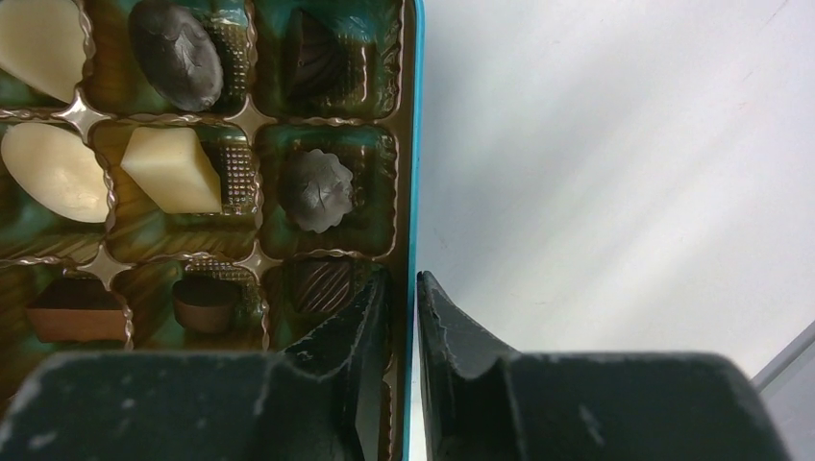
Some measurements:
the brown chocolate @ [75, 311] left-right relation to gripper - Left
